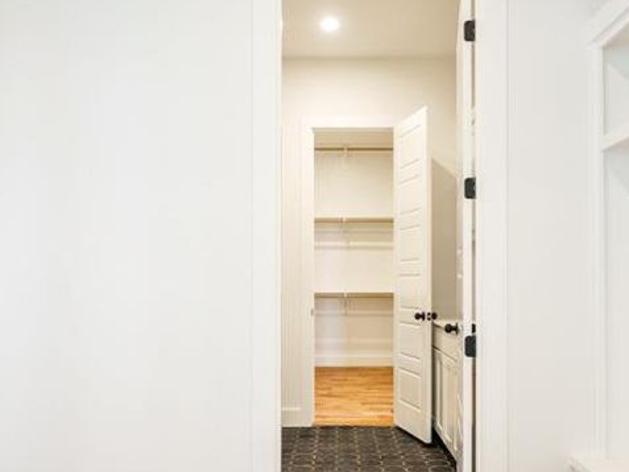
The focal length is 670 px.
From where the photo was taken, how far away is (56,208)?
8.71ft

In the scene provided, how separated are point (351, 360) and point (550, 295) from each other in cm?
590

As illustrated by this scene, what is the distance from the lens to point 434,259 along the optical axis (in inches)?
212

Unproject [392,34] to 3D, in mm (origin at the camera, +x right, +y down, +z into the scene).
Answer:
(583, -1473, 5002)

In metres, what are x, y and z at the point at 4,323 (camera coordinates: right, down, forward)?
(-1.20, 0.35, 2.64)

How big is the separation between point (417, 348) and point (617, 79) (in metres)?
2.63

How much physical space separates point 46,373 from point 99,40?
1.31 m

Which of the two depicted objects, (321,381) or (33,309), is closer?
(33,309)

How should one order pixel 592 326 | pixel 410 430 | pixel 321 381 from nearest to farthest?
pixel 592 326
pixel 410 430
pixel 321 381

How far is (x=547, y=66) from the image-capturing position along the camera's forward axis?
102 inches

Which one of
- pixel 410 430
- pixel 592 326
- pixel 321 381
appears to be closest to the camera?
pixel 592 326

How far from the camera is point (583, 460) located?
2.35 metres

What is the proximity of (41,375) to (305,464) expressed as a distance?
1943 mm

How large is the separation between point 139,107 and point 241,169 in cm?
47

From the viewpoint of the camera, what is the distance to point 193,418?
2.57 m

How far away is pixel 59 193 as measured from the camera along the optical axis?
2.66 metres

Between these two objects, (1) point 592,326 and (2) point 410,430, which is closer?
(1) point 592,326

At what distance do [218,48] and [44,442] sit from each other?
1671mm

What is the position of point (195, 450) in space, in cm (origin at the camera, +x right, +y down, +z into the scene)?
(-46, 83, 255)

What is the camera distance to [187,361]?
2583 mm

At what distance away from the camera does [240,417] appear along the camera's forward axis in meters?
2.55

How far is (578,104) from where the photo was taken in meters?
2.57
